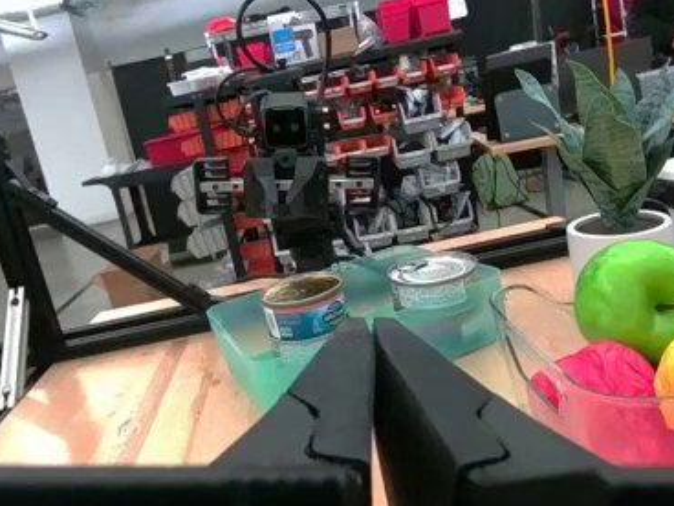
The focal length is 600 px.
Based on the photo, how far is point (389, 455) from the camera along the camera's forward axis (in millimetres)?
89

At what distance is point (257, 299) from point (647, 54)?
2.29 meters

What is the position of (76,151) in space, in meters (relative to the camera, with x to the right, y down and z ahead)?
(-2.201, -0.855, 4.872)

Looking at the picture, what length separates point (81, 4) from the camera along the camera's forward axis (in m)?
4.69

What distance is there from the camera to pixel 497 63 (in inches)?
86.95

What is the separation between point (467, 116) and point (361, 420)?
8.184 feet

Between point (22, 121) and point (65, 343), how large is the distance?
188.63 inches

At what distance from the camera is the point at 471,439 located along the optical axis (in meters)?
0.06

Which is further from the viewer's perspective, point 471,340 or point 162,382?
point 162,382

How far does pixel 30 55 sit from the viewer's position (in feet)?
15.44

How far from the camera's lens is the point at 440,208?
2.41 m

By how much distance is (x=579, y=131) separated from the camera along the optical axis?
0.58 meters

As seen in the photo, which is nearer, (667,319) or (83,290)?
(667,319)

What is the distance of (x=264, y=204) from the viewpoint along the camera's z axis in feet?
1.84

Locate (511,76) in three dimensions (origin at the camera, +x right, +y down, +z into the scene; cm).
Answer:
(64.6, -65.7, 222.3)

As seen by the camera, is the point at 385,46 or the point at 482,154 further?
the point at 482,154

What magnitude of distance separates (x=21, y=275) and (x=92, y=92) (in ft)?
15.19

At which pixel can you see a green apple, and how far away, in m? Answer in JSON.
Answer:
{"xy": [641, 297], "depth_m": 0.359}
